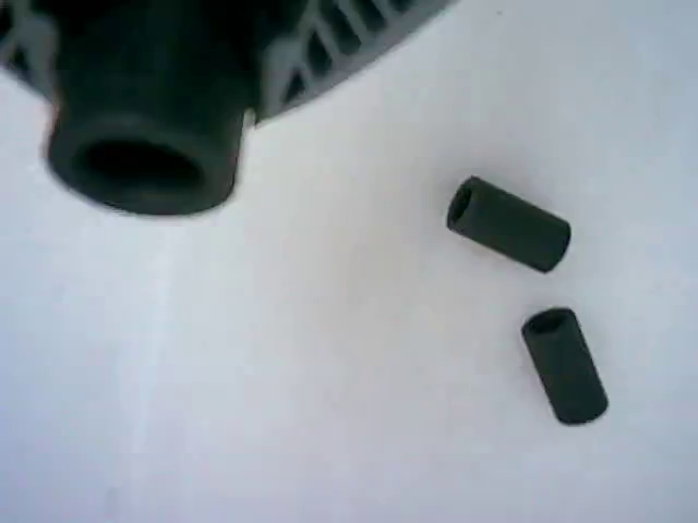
Guess how far the spot at pixel (x=498, y=33) is from the lens.
a: 215 mm b: 379 mm c: 669 mm
b: 379 mm
what depth is the spot at pixel (x=506, y=406) at
a: 304 mm b: 451 mm c: 205 mm d: 138 mm
a: 304 mm
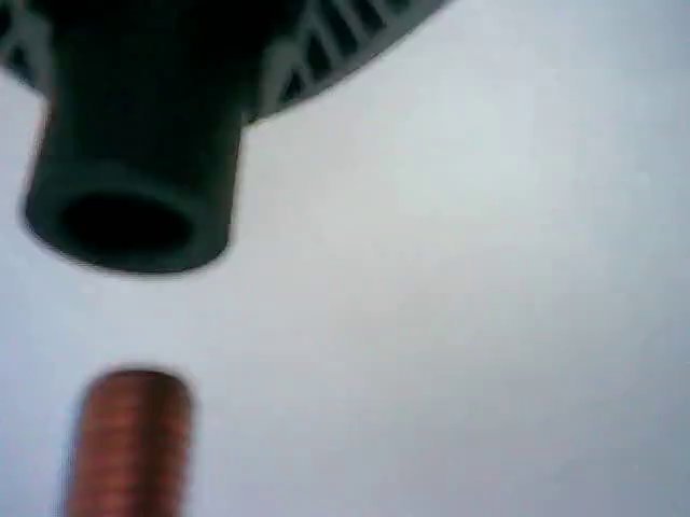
Guess how far the spot at pixel (x=335, y=358) is from the lens.
a: 126 mm b: 253 mm
b: 253 mm
what depth is the spot at pixel (x=571, y=176) at
a: 316 mm b: 506 mm
a: 316 mm
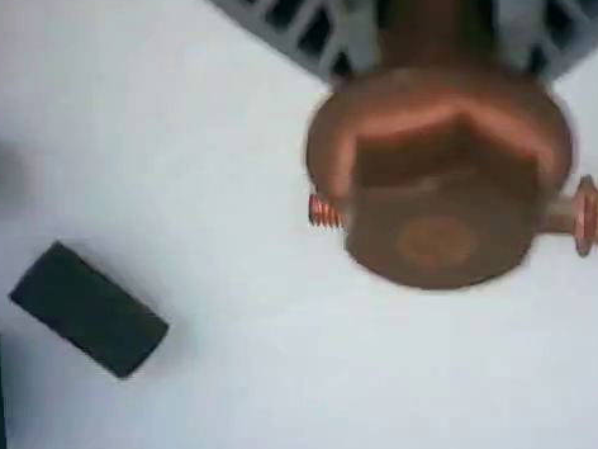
Guess how far the spot at pixel (x=374, y=442) is from the lens.
a: 273 mm b: 403 mm
a: 273 mm
what depth is the spot at pixel (x=264, y=244) at
a: 152 mm b: 296 mm
b: 296 mm
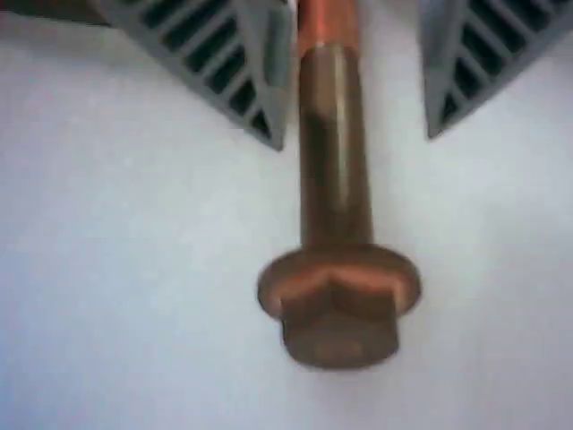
Guess how far the spot at pixel (x=166, y=251) is from the lens.
a: 303 mm b: 98 mm c: 143 mm d: 208 mm
c: 143 mm
what depth is the spot at pixel (x=511, y=177) at
a: 126 mm b: 58 mm
a: 126 mm
